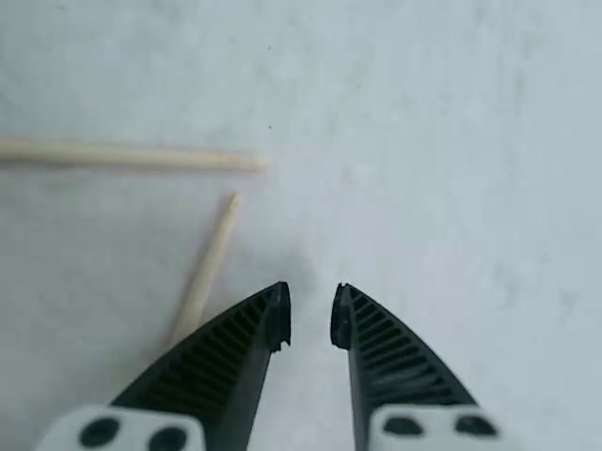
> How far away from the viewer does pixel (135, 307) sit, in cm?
The depth is 14.9 cm.
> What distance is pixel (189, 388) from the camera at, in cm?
Around 8.9 cm.
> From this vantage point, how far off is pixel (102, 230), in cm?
The depth is 14.4 cm.
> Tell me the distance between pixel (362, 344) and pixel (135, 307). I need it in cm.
approx 8.8 cm
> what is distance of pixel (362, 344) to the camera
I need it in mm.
I'd say 101 mm.
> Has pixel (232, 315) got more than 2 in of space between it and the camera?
Yes
